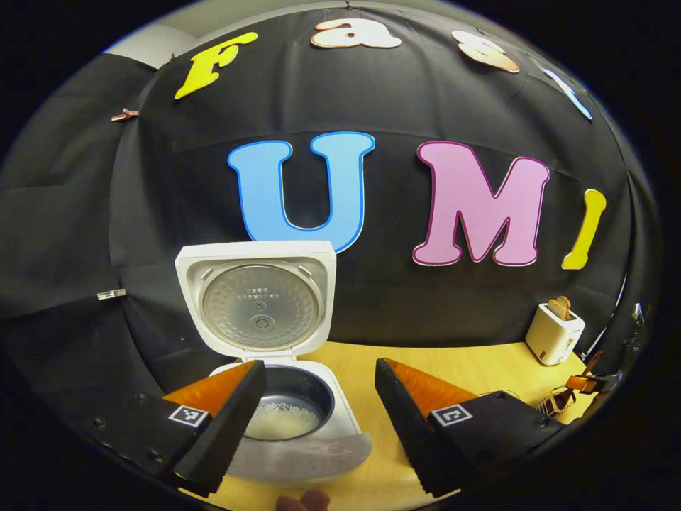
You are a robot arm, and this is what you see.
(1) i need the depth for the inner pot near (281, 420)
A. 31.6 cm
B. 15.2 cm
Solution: A
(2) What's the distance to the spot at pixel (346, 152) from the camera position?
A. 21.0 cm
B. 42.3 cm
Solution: B
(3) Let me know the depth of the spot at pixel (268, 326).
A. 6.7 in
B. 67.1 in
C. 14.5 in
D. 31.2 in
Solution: C
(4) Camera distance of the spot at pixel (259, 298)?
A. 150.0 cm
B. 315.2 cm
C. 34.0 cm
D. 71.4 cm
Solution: C
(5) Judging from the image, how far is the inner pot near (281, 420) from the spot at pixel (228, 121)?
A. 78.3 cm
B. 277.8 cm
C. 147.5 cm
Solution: A
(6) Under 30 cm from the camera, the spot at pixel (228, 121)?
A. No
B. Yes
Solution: A
